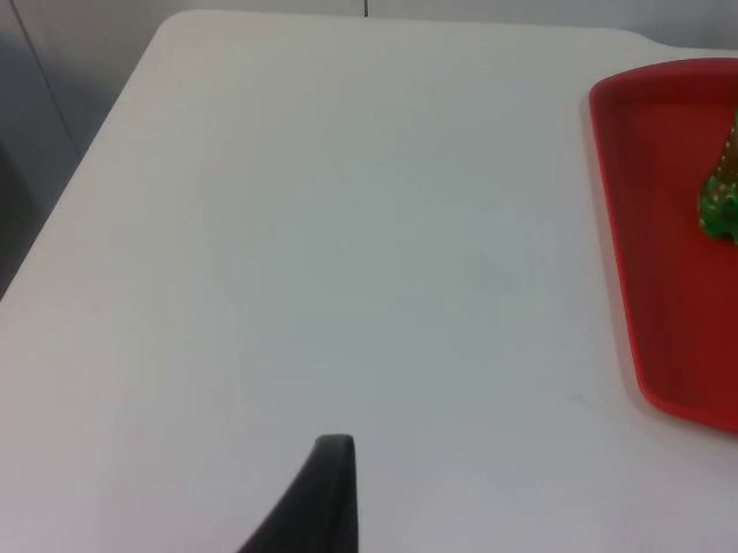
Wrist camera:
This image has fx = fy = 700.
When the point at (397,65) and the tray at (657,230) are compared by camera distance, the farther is the point at (397,65).
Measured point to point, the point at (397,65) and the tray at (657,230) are 11.8 inches apart.
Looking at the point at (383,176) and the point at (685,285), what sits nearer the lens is the point at (685,285).
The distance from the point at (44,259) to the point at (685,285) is 18.3 inches.
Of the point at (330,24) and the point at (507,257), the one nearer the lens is the point at (507,257).
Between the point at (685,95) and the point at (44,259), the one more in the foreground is the point at (44,259).
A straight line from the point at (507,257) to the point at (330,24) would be 14.2 inches long.
